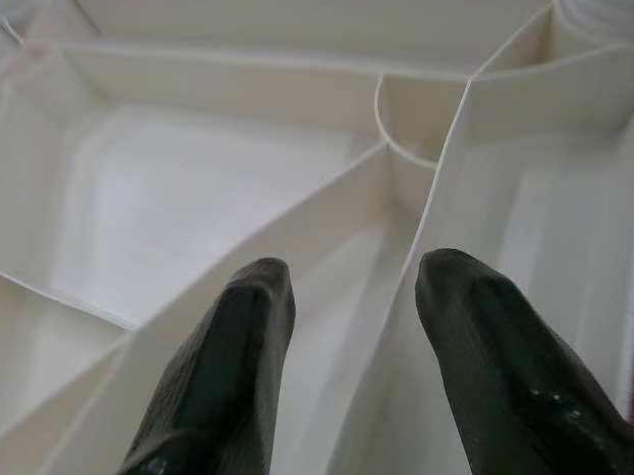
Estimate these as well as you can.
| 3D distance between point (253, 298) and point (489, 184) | 0.104 m |
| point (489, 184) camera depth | 0.142 m |
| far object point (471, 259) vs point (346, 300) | point (346, 300) |
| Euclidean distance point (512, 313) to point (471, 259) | 0.020 m |
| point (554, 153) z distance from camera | 0.137 m |
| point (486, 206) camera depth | 0.139 m |
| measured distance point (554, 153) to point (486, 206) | 0.028 m |
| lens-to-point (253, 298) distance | 0.072 m |
